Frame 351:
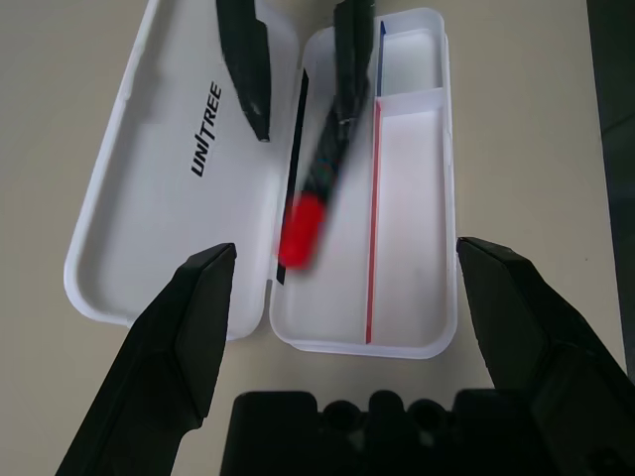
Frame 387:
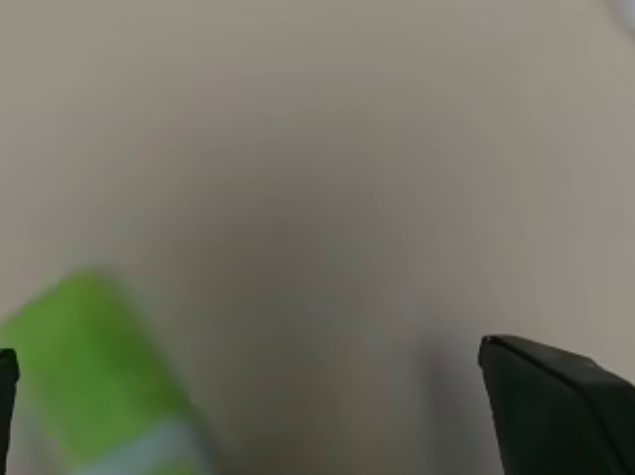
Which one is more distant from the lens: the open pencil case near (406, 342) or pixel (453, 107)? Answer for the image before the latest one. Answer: Pixel (453, 107)
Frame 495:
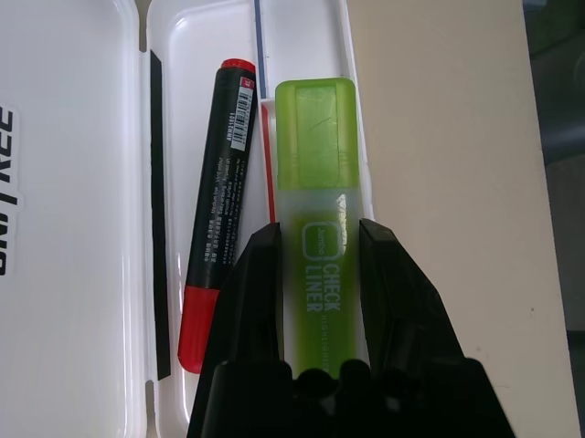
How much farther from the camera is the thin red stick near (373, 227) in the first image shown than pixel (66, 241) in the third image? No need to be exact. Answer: 8 centimetres
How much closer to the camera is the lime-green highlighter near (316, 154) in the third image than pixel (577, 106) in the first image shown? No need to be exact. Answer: 9 centimetres
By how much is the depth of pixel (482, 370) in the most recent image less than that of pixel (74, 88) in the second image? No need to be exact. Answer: 11 centimetres
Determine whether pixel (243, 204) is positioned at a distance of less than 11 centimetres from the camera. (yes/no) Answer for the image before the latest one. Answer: No
